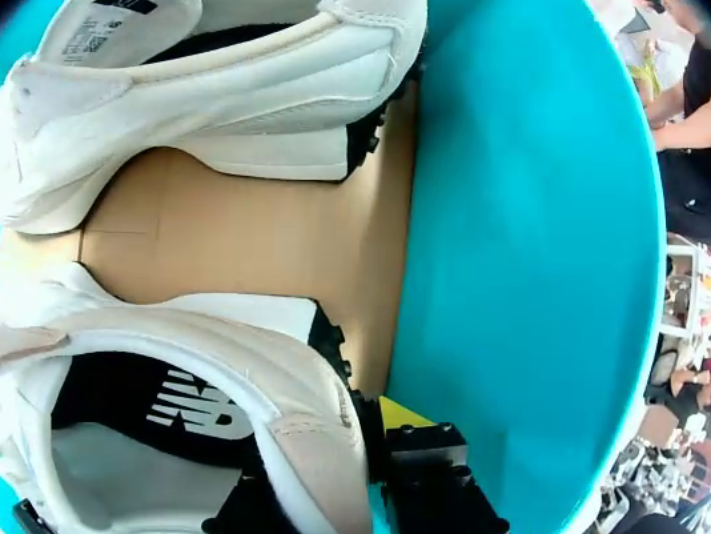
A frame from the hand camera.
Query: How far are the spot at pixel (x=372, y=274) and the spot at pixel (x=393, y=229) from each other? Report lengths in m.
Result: approx 0.029 metres
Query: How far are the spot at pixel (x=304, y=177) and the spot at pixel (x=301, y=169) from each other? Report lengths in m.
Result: approx 0.007 metres
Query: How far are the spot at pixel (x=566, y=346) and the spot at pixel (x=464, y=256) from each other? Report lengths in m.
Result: approx 0.059 metres
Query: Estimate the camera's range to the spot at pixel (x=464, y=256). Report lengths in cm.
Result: The depth is 10.8 centimetres.
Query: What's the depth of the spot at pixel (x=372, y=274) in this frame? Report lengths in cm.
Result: Looks like 15.8 centimetres.
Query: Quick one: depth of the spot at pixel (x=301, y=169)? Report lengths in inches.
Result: The depth is 5.3 inches.
